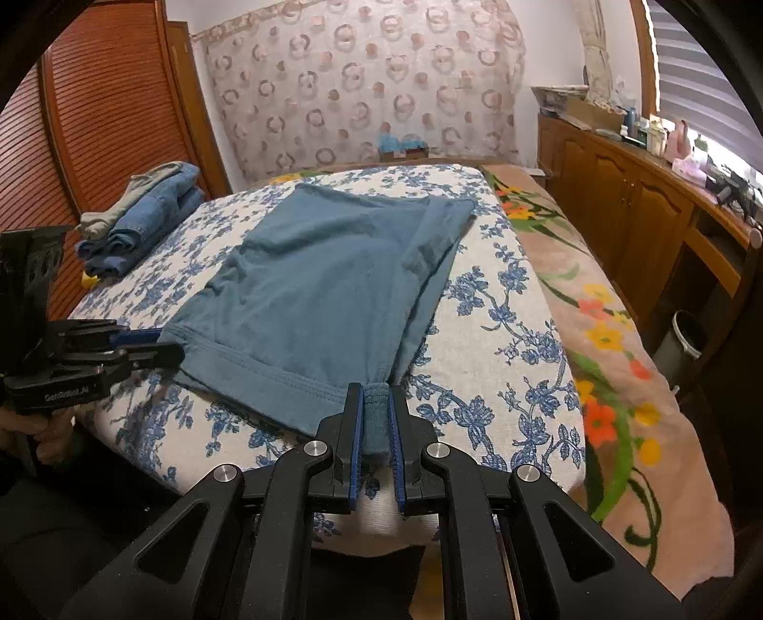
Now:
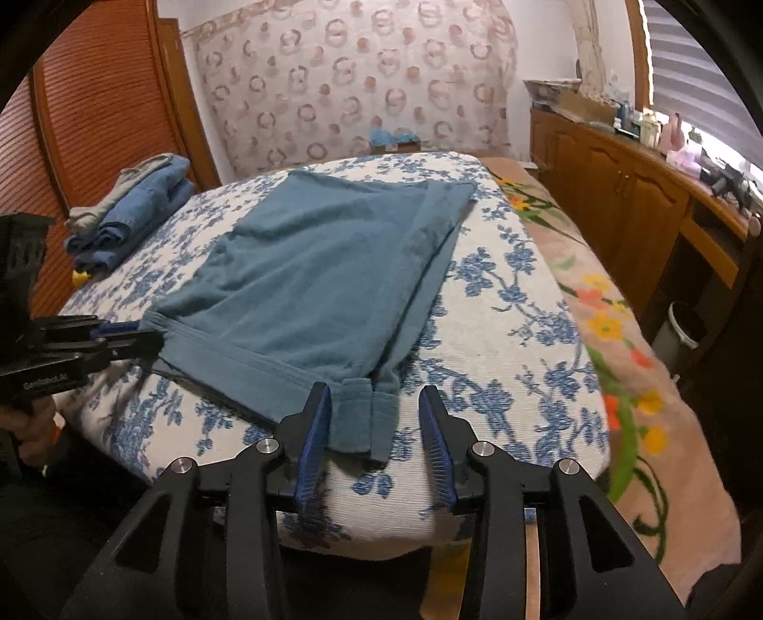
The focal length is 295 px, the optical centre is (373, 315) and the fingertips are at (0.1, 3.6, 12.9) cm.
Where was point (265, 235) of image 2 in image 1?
[274, 249]
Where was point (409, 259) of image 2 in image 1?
[408, 277]
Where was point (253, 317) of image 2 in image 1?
[268, 331]
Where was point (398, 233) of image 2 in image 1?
[399, 250]
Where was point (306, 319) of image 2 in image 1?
[316, 334]
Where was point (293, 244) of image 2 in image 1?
[301, 258]
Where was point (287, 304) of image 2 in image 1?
[296, 318]
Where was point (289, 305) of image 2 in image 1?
[298, 320]
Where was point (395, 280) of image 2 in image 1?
[396, 298]
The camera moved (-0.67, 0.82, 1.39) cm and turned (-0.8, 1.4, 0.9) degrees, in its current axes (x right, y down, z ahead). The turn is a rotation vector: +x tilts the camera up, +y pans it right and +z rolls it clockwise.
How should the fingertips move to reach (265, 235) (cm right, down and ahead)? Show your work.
Same point in image 1: (274, 249)
Lens distortion: too large to triangulate
Depth by eye ≈ 23.3 cm
Right of the camera ≈ -9.1 cm
Down from the camera ≈ -6.8 cm
Offset = (right, down, depth) - fingertips = (-9.1, -6.8, 23.3) - (0.1, 3.6, 12.9) = (-9.2, -10.4, 10.4) cm
Would closing now pinch that exact spot? no
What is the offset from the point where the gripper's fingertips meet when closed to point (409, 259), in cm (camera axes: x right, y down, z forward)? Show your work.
Same point in image 1: (408, 277)
Lens distortion: too large to triangulate
Depth by eye ≈ 18.8 cm
Right of the camera ≈ 2.4 cm
Down from the camera ≈ -3.7 cm
Offset = (right, down, depth) - fingertips = (2.4, -3.7, 18.8) - (0.1, 3.6, 12.9) = (2.3, -7.3, 5.9) cm
Would closing now pinch that exact spot? no
